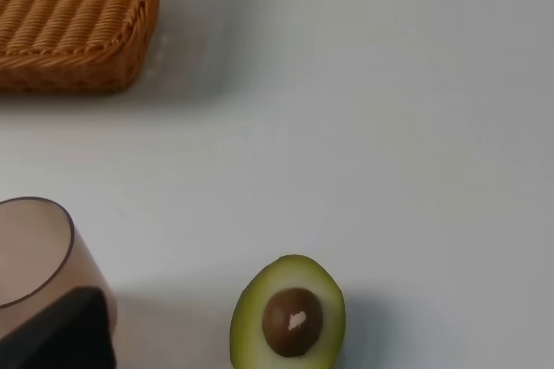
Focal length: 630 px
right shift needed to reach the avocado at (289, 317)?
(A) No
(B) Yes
(A) No
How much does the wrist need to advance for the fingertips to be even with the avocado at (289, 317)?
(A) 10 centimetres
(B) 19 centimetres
(B) 19 centimetres
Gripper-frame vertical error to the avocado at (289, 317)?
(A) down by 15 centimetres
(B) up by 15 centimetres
(A) down by 15 centimetres
